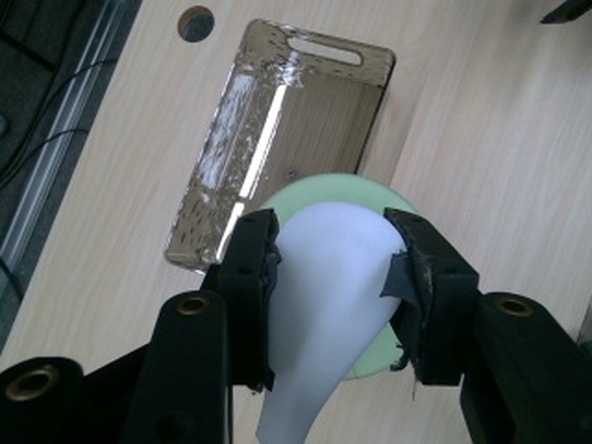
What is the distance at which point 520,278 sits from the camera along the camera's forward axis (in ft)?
1.345

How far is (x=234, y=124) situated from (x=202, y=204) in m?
0.096

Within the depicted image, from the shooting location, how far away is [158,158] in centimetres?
49.2

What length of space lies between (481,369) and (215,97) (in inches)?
18.50

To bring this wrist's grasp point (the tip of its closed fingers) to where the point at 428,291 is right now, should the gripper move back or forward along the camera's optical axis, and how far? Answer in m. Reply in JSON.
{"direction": "back", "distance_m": 0.033}

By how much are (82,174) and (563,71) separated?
57.2cm

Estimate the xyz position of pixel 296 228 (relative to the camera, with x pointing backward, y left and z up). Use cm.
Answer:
(-10.8, 0.0, -0.2)

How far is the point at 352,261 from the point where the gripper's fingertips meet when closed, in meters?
0.020

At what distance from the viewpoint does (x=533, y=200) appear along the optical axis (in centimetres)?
41.6

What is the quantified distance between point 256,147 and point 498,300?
1.365 ft

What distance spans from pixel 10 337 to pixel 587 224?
679mm

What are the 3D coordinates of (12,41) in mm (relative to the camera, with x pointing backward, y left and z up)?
(-1079, 772, 490)

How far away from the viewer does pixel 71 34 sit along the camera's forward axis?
4.069 ft

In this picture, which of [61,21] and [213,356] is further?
[61,21]

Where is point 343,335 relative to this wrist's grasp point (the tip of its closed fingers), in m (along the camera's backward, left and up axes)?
(0.022, -0.002, -0.018)

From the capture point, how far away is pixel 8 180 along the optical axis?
4.068ft

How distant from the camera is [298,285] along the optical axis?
3.75 inches

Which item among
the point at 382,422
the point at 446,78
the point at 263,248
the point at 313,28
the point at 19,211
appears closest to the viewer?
the point at 263,248

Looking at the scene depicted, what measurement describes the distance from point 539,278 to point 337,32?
34.9cm

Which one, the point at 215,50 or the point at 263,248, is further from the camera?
the point at 215,50

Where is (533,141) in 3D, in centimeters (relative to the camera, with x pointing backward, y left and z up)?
(-42.2, -25.0, 8.5)

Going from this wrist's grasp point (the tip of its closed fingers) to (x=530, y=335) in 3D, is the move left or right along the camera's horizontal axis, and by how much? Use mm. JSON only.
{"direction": "right", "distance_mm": 29}

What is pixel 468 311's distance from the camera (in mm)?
79

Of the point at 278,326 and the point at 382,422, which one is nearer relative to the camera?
the point at 278,326

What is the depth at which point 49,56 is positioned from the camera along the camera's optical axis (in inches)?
49.12

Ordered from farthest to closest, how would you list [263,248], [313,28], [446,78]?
[313,28] > [446,78] > [263,248]

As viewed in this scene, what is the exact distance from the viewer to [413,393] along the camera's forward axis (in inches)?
16.20
